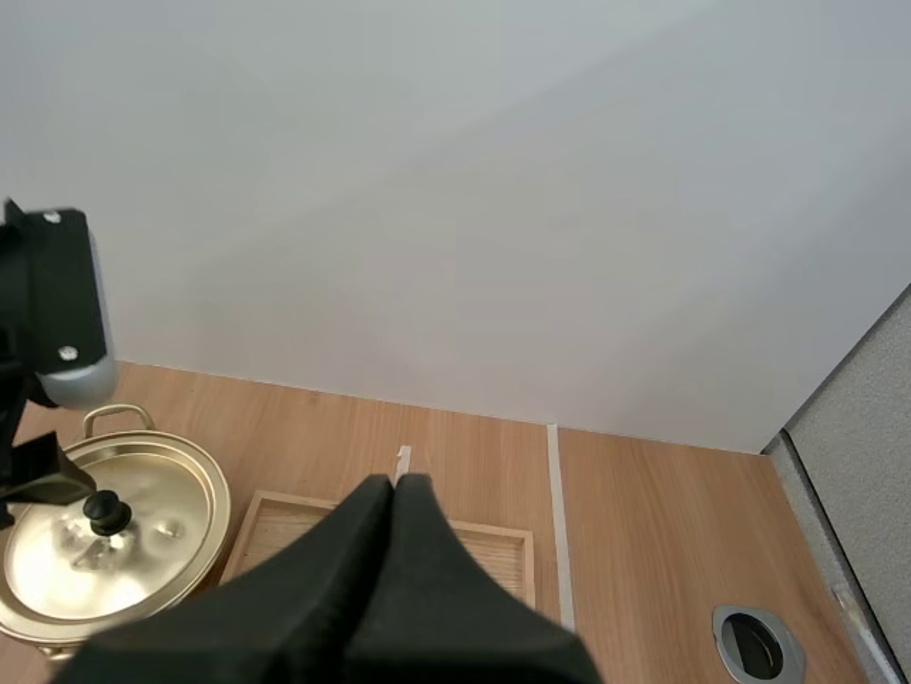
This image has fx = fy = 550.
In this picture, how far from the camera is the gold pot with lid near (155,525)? The camera is 418 mm from the gold pot with lid near (155,525).
